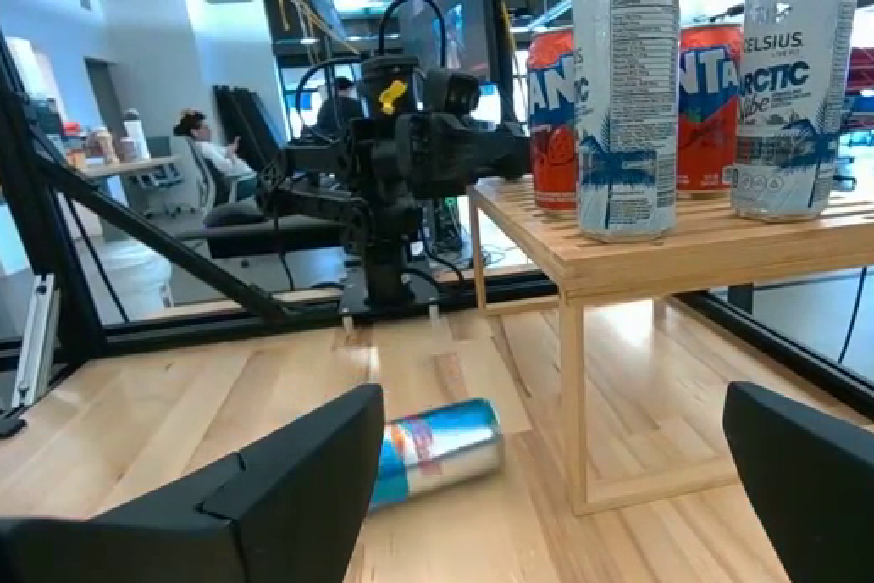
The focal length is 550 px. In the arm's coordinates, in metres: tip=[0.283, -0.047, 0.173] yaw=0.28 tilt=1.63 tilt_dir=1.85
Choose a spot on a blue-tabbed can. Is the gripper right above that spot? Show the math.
Blue-tabbed can: at (439, 443)
Spot straight below the gripper: below the picture
Gap right in the picture ≈ -0.063 m
Gap up in the picture ≈ 0.220 m
Picture right, in the arm's axes = (cos(yaw), sin(yaw)) = (cos(0.28), sin(0.28)) = (0.961, 0.276)
Picture up, in the arm's axes = (-sin(yaw), cos(yaw)) = (-0.276, 0.961)
Move = gap right × picture right + gap up × picture up = -0.063 × (0.961, 0.276) + 0.220 × (-0.276, 0.961) = (-0.121, 0.194) m
Goal = tip + move = (0.283, -0.047) + (-0.121, 0.194) = (0.162, 0.147) m
Distance to move = √((-0.121)² + 0.194²) = 0.229 m
Lined up (within 0.02 m)? 0.229 ≥ 0.02, so no
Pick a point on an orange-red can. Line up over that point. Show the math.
Orange-red can: at (710, 43)
Spot straight below the gripper: below the picture
Gap right in the picture ≈ 0.138 m
Gap up in the picture ≈ 0.320 m
Picture right, in the arm's axes = (cos(yaw), sin(yaw)) = (cos(0.28), sin(0.28)) = (0.961, 0.276)
Picture up, in the arm's axes = (-sin(yaw), cos(yaw)) = (-0.276, 0.961)
Move = gap right × picture right + gap up × picture up = 0.138 × (0.961, 0.276) + 0.320 × (-0.276, 0.961) = (0.044, 0.346) m
Goal = tip + move = (0.283, -0.047) + (0.044, 0.346) = (0.327, 0.299) m
Distance to move = √(0.044² + 0.346²) = 0.349 m
Lined up to begin with (within 0.02 m)? 0.349 ≥ 0.02, so no
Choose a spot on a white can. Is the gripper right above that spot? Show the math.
White can: at (793, 75)
Spot straight below the gripper: below the picture
Gap right in the picture ≈ 0.153 m
Gap up in the picture ≈ 0.228 m
Picture right, in the arm's axes = (cos(yaw), sin(yaw)) = (cos(0.28), sin(0.28)) = (0.961, 0.276)
Picture up, in the arm's axes = (-sin(yaw), cos(yaw)) = (-0.276, 0.961)
Move = gap right × picture right + gap up × picture up = 0.153 × (0.961, 0.276) + 0.228 × (-0.276, 0.961) = (0.084, 0.261) m
Goal = tip + move = (0.283, -0.047) + (0.084, 0.261) = (0.367, 0.214) m
Distance to move = √(0.084² + 0.261²) = 0.274 m
Lined up (within 0.02 m)? 0.274 ≥ 0.02, so no
